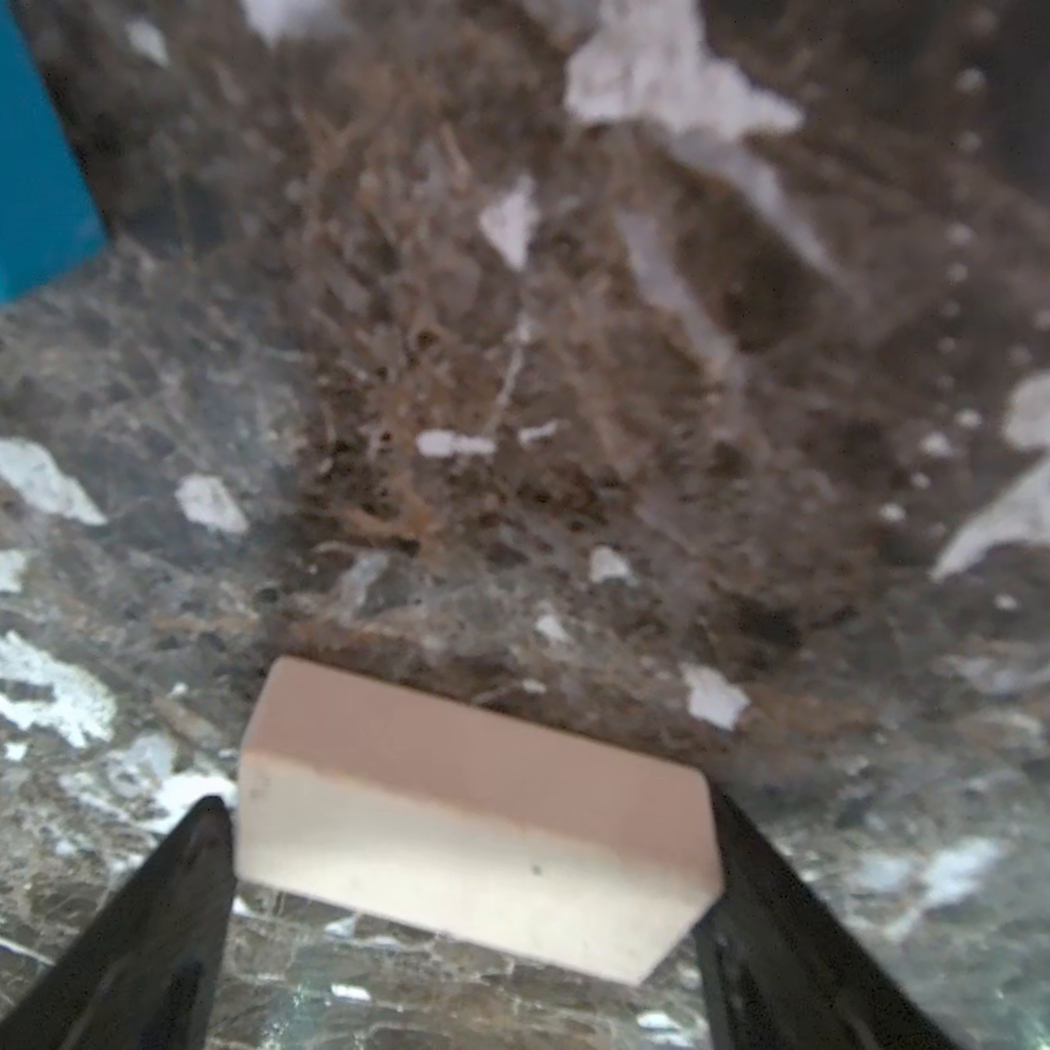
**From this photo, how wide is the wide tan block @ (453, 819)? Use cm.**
3

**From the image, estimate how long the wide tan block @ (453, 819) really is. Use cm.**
6

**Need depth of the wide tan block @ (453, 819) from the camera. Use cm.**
8

